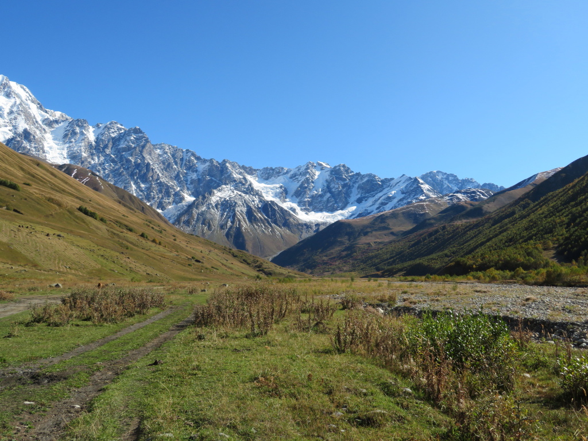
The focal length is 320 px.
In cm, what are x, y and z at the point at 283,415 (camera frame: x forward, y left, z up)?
(758, 24, -461)

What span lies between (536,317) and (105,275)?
242 feet

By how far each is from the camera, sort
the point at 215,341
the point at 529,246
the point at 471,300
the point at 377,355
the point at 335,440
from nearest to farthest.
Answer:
the point at 335,440, the point at 377,355, the point at 215,341, the point at 471,300, the point at 529,246

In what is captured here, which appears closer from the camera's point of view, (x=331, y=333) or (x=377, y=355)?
(x=377, y=355)

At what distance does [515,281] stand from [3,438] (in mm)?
59386

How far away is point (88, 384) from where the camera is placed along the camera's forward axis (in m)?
10.1

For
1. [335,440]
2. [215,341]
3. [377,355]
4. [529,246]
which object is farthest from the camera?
[529,246]

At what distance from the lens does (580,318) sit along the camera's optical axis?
19.6m

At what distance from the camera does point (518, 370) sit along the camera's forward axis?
11469 millimetres

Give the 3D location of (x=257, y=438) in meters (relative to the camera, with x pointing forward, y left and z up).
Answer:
(6.58, 0.75, -4.49)

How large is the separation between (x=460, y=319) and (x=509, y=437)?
7.04 m

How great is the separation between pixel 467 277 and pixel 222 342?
6444 cm

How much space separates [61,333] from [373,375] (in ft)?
54.7

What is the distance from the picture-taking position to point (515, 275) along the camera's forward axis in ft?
175

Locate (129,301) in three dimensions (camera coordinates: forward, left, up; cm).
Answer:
(2497, 1283, -633)

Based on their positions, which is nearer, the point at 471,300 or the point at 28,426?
the point at 28,426

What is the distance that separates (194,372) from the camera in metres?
10.7

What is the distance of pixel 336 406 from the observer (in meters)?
8.07

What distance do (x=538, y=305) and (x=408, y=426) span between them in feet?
80.1

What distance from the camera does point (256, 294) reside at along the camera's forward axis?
24641mm

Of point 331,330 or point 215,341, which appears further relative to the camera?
point 331,330

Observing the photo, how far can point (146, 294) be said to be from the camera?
27.5m

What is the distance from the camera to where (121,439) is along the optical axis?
261 inches
